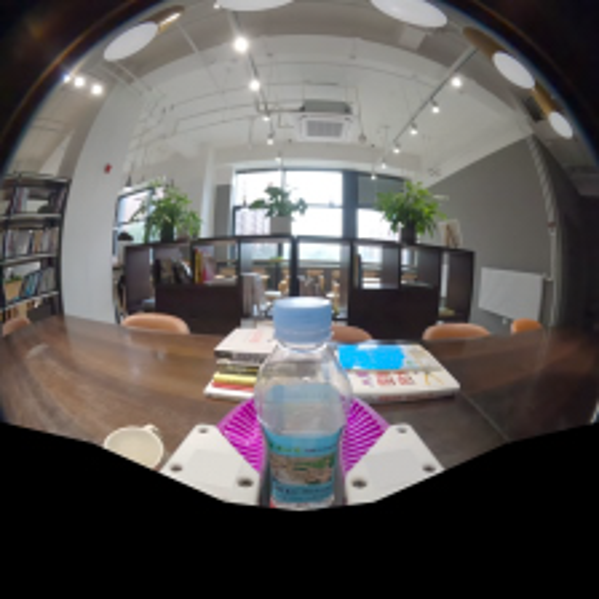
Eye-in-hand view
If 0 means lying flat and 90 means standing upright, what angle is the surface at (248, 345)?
3 degrees.
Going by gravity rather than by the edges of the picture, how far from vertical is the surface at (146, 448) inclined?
79 degrees.
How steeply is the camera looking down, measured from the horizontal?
10 degrees.
